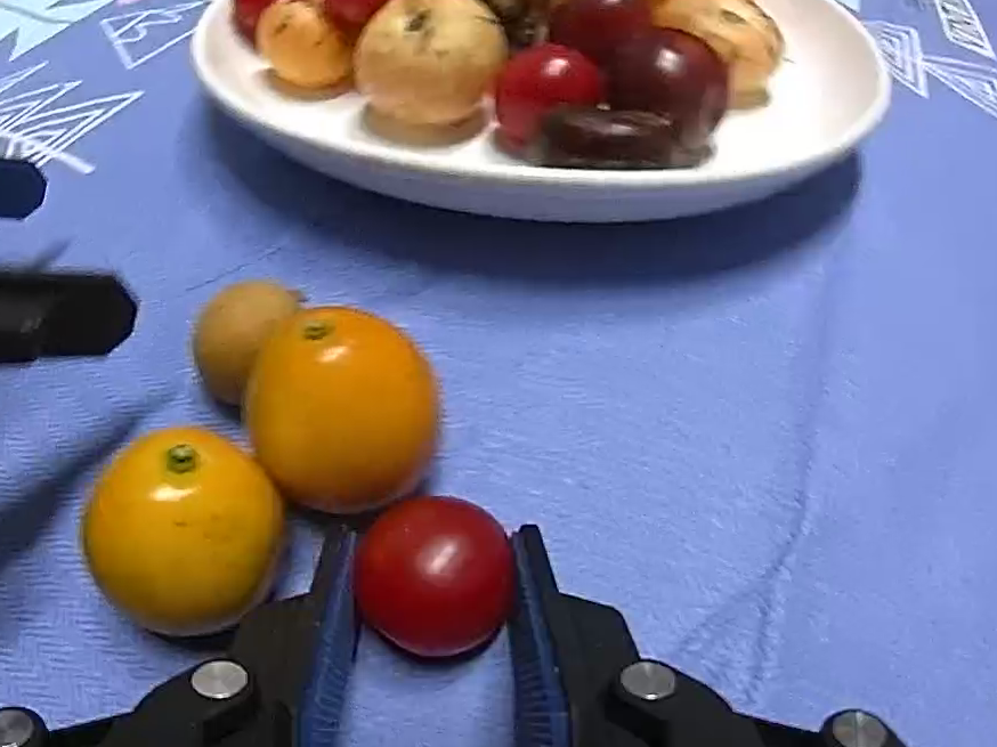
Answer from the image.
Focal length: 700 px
Question: Tell me how wide the orange fruit near 341,399 is. Answer in centimeters. Return JSON.
Answer: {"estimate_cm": 3.6}

Question: Of the red tomato near 437,574 and the white plate, which one is farther from the camera? Return JSON.
Answer: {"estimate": "white plate"}

Question: Let me know the depth of the orange fruit near 341,399. Answer in centimeters. Return JSON.
Answer: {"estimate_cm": 11.9}

